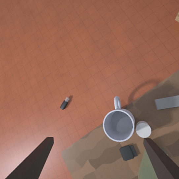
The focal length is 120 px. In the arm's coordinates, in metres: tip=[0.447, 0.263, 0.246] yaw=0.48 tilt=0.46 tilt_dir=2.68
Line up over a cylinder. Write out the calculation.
Cylinder: at (143, 129)
Spot straight below the gripper: (124, 115)
Gap right in the image ≈ 0.051 m
Gap up in the image ≈ -0.029 m
Image right, in the arm's axes = (cos(yaw), sin(yaw)) = (cos(0.48), sin(0.48)) = (0.887, 0.462)
Image up, in the arm's axes = (-sin(yaw), cos(yaw)) = (-0.462, 0.887)
Move = gap right × image right + gap up × image up = 0.051 × (0.887, 0.462) + (-0.029) × (-0.462, 0.887) = (0.059, -0.002) m
Target = tip + move = (0.447, 0.263) + (0.059, -0.002) = (0.506, 0.261) m
Distance to move = √(0.059² + (-0.002)²) = 0.059 m
Already lined up (within 0.02 m)? 0.059 ≥ 0.02, so no
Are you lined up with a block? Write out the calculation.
Block: at (173, 101)
Spot straight below the gripper: (124, 115)
Gap right in the image ≈ 0.131 m
Gap up in the image ≈ 0.042 m
Image right, in the arm's axes = (cos(yaw), sin(yaw)) = (cos(0.48), sin(0.48)) = (0.887, 0.462)
Image up, in the arm's axes = (-sin(yaw), cos(yaw)) = (-0.462, 0.887)
Move = gap right × image right + gap up × image up = 0.131 × (0.887, 0.462) + 0.042 × (-0.462, 0.887) = (0.097, 0.098) m
Target = tip + move = (0.447, 0.263) + (0.097, 0.098) = (0.544, 0.361) m
Distance to move = √(0.097² + 0.098²) = 0.138 m
Lined up (within 0.02 m)? 0.138 ≥ 0.02, so no
